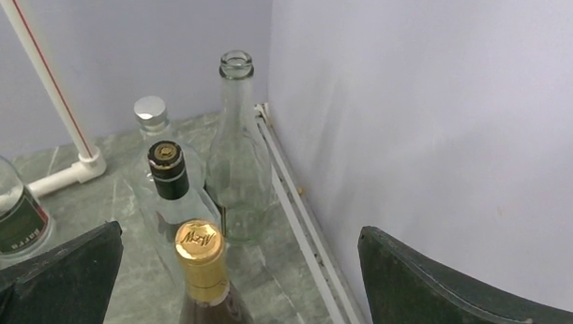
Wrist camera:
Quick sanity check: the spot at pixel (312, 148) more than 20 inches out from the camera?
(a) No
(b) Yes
b
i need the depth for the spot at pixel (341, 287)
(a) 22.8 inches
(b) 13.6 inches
a
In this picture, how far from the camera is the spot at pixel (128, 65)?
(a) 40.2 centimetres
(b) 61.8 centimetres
b
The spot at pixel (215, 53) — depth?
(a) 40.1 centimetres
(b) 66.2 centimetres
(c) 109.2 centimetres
b
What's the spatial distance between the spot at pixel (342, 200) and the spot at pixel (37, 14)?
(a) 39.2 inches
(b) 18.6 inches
b
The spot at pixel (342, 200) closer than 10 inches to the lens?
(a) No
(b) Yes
a
